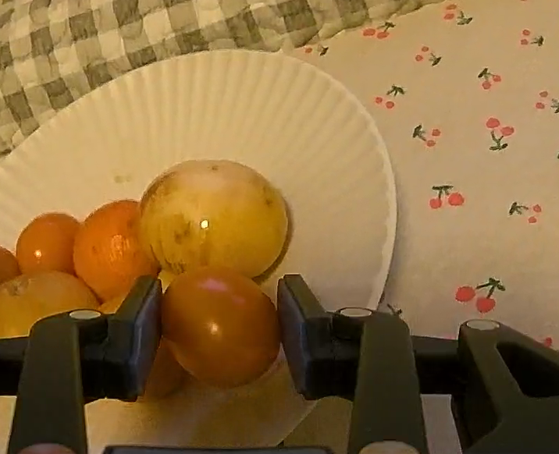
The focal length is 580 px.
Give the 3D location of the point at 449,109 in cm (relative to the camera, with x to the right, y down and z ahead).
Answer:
(7.7, -5.1, 25.0)

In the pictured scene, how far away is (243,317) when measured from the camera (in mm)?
135

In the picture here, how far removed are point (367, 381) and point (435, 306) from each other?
12.8 cm

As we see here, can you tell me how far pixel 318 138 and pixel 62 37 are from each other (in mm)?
195

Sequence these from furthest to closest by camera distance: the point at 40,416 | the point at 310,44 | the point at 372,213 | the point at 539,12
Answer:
the point at 310,44
the point at 539,12
the point at 372,213
the point at 40,416

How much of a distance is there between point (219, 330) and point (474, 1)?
232 millimetres

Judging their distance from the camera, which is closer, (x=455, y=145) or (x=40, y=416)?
(x=40, y=416)

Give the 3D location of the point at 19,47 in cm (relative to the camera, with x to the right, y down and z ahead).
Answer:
(-16.1, -11.0, 32.2)

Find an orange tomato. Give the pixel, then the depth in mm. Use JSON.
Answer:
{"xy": [221, 325], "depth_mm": 133}

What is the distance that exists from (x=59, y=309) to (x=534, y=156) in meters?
0.192

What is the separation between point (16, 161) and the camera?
27.1 cm

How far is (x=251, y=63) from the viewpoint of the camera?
248 millimetres

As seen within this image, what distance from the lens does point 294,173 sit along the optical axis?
0.222 metres

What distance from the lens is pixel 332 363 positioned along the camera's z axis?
102 millimetres

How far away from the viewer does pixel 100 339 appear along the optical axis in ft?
0.337

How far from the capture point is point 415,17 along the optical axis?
0.285 meters

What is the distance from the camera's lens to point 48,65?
32.0 centimetres

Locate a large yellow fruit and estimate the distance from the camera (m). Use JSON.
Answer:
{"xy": [213, 215], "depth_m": 0.181}

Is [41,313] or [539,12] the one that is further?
[539,12]

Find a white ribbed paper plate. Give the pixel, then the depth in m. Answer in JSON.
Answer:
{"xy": [266, 106], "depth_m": 0.239}
